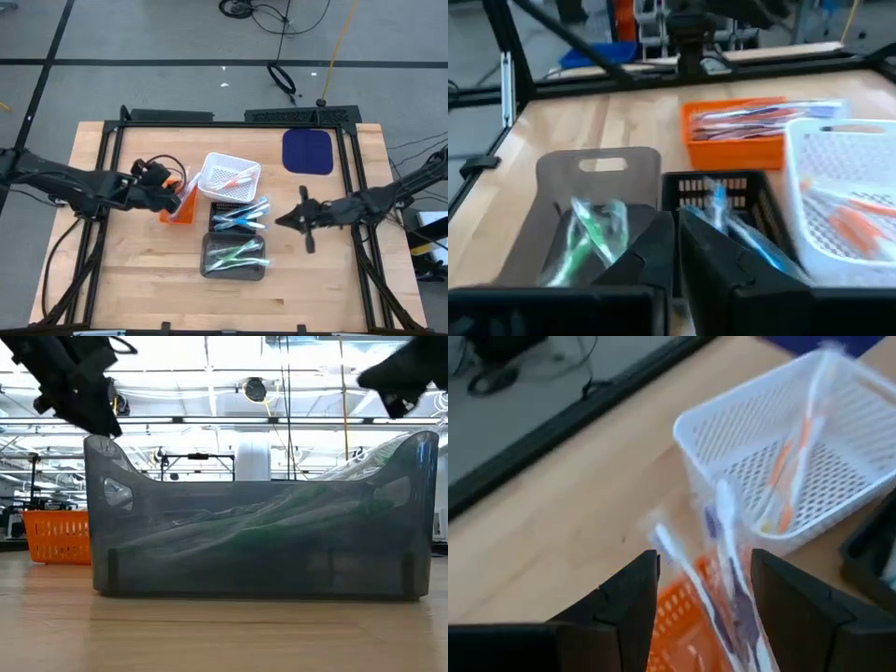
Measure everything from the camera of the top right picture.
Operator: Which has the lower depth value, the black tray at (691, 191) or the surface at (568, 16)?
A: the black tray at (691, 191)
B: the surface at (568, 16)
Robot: A: the black tray at (691, 191)
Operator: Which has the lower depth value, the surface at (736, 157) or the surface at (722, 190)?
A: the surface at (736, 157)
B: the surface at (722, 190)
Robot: B: the surface at (722, 190)
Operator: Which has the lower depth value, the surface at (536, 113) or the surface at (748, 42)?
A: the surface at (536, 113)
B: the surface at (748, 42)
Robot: A: the surface at (536, 113)
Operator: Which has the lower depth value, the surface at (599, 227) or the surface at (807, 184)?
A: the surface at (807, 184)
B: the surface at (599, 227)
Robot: B: the surface at (599, 227)
